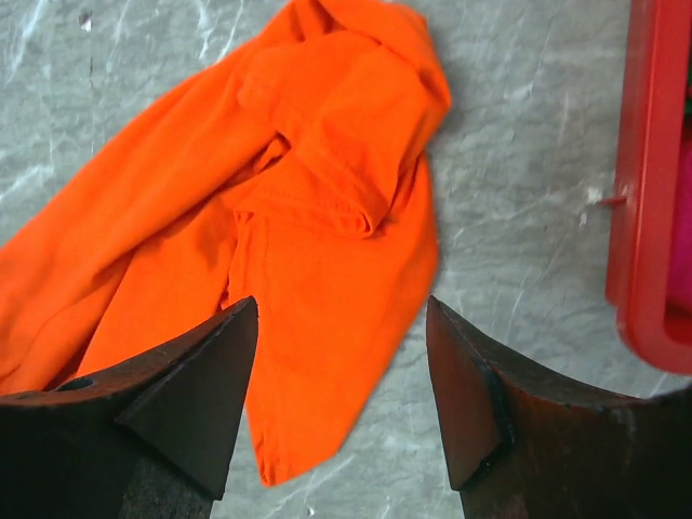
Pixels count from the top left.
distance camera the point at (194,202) 0.273 m
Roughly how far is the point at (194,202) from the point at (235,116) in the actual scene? 0.061 m
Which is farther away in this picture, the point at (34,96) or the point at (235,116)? the point at (34,96)
